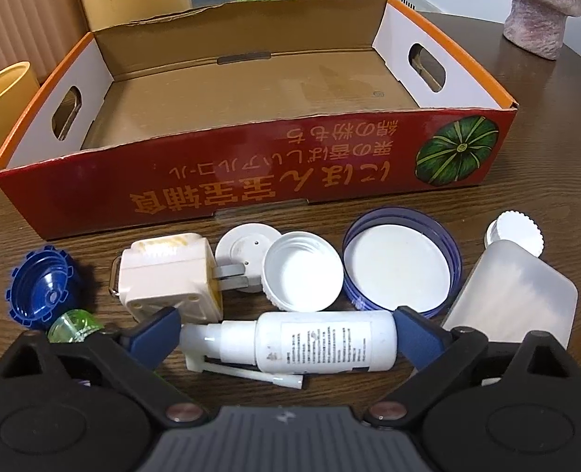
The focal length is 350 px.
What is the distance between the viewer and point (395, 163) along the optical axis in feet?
0.64

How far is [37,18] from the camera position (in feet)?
0.89

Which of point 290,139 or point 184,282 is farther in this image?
point 290,139

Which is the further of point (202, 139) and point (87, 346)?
point (202, 139)

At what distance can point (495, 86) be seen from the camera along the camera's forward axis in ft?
0.61

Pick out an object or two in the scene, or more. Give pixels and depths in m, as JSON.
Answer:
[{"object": "empty cardboard box", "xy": [242, 189], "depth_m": 0.196}, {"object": "white spray bottle", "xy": [312, 345], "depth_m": 0.136}, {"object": "blue-rimmed lid", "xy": [401, 266], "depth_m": 0.191}, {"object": "frosted case", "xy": [518, 296], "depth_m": 0.134}, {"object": "blue cap", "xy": [39, 287], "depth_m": 0.178}, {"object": "tabletop", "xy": [546, 156], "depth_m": 0.253}]

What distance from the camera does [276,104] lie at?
11.34 inches

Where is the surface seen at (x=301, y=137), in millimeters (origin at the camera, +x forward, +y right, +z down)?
(170, 5, -49)

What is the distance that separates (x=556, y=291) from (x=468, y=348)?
98mm

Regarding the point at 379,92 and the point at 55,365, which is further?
the point at 379,92

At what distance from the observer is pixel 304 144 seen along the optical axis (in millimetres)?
174

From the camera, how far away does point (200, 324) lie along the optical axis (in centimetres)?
15.7

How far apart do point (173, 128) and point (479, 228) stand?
0.25m

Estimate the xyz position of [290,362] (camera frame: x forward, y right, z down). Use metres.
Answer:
(0.137, 0.000, 0.052)

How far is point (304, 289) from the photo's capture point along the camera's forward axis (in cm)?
17.3

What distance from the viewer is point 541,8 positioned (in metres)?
0.34

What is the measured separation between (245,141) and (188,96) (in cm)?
17.8

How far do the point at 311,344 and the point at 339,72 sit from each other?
28.1 centimetres
